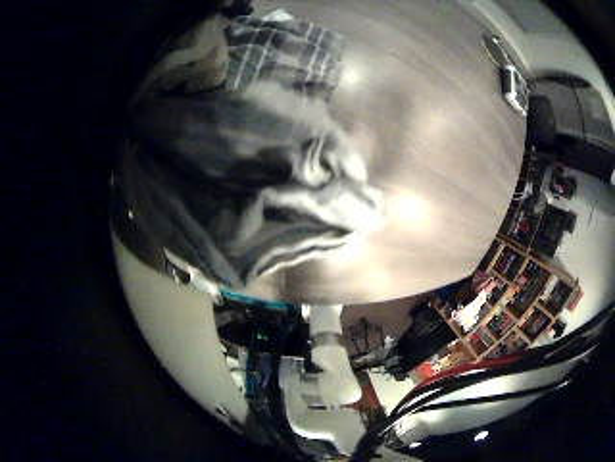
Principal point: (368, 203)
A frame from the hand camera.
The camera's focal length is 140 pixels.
further back: point <398, 314> or point <433, 245> = point <398, 314>
camera depth of point <439, 280> = 0.41 metres
depth reading for point <396, 218> = 0.29 metres
point <285, 291> distance to camera = 0.27 metres
point <406, 164> distance from viewpoint = 0.26 metres
